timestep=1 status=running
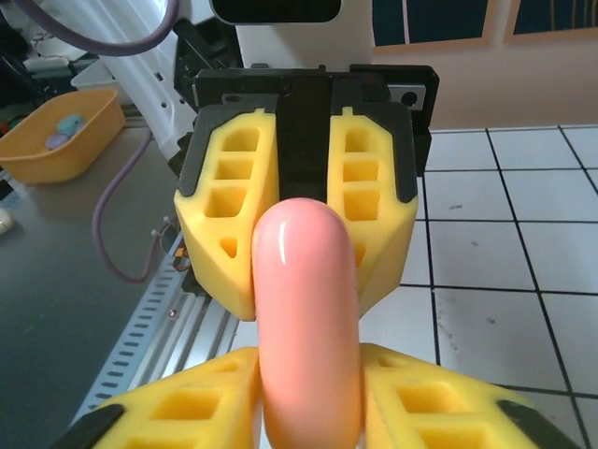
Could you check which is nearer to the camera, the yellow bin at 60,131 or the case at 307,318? the case
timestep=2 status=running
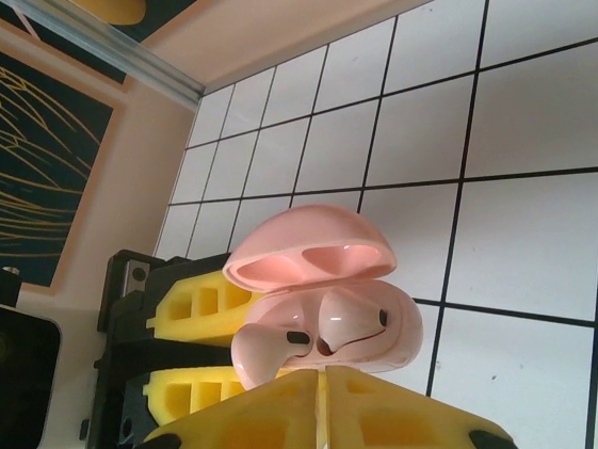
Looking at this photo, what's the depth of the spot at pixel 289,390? 77 mm
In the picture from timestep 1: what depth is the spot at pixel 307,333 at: 72 mm
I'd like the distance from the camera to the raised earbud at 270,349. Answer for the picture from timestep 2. 104 mm
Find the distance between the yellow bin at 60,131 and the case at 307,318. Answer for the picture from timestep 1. 860 mm
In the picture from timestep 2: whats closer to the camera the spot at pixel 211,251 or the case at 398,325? the case at 398,325
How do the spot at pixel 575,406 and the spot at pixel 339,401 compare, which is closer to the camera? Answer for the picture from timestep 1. the spot at pixel 339,401
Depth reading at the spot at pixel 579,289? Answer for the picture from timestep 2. 252 mm
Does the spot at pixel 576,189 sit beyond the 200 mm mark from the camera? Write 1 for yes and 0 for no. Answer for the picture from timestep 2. 1
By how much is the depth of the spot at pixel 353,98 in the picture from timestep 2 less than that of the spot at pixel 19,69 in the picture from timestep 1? 658 mm
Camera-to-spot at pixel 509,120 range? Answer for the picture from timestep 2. 321 mm
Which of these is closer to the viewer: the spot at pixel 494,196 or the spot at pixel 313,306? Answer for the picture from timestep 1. the spot at pixel 313,306
